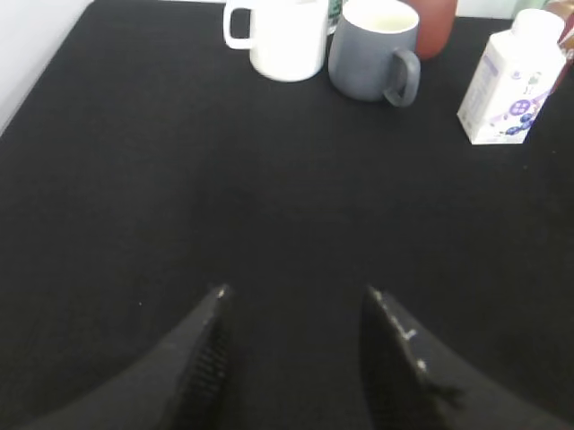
Next: overall length of the handle at x=405, y=66.
[A] 3.7 inches [B] 6.5 inches [C] 1.2 inches [D] 2.1 inches
D

Taking depth into account, what's the distance between the handle at x=405, y=66 and the cup at x=373, y=62?
[A] 2.8 inches [B] 1.4 inches [C] 5.6 inches [D] 11.3 inches
B

